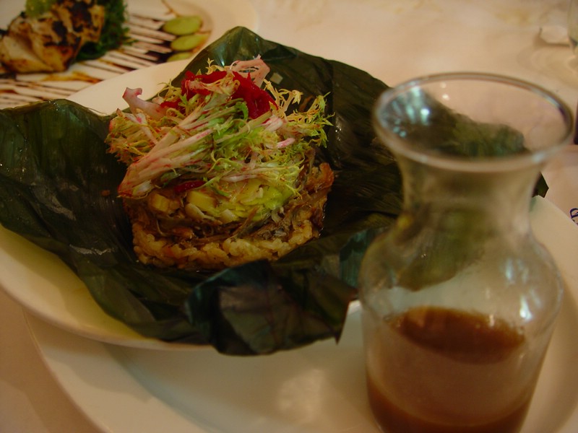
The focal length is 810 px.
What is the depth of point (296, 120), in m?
0.396
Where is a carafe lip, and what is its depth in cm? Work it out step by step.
Location: (477, 161)
Edge pixels: (372, 120), (573, 132)
Size in the image = √((573 − 372)² + (132 − 120)²) = 201 px
Physical size ≈ 6.2 cm
Depth = focal length × physical size / size in the image = 810 × 6.2 / 201 = 25.0 cm
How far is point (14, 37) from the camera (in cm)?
60.3
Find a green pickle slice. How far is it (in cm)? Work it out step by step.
Location: (183, 25)
Edge pixels: (162, 28), (202, 22)
Size in the image = √((202 − 162)² + (28 − 22)²) = 40 px
Physical size ≈ 3.3 cm
Depth = focal length × physical size / size in the image = 810 × 3.3 / 40 = 66.8 cm
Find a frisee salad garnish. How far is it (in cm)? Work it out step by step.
Location: (215, 131)
Edge pixels: (109, 144), (328, 120)
Size in the image = √((328 − 109)² + (144 − 120)²) = 220 px
Physical size ≈ 10.1 cm
Depth = focal length × physical size / size in the image = 810 × 10.1 / 220 = 37.2 cm
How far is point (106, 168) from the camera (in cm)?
41.2
